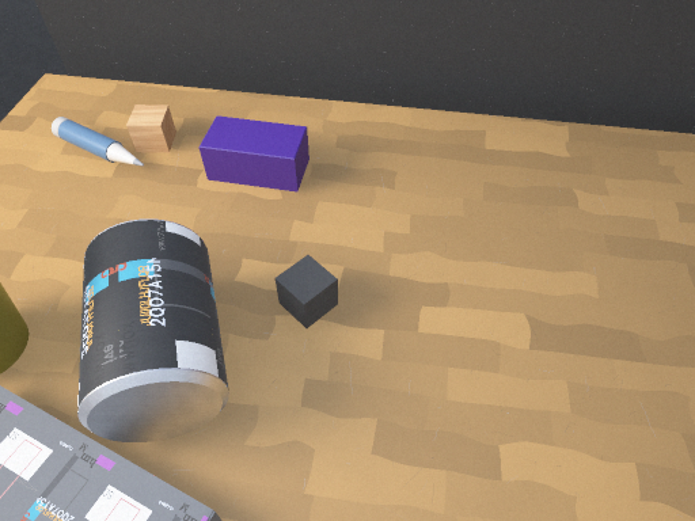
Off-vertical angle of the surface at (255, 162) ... 0°
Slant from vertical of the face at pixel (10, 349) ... 6°
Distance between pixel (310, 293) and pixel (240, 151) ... 14.2 cm
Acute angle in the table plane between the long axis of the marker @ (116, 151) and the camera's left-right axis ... 31°
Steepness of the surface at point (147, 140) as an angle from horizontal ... 90°
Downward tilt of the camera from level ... 51°
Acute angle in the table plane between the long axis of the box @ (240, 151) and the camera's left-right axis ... 11°
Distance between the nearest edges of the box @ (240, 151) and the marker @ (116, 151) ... 5.3 cm
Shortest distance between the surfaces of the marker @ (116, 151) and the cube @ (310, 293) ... 17.8 cm
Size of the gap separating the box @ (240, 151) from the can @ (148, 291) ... 9.7 cm
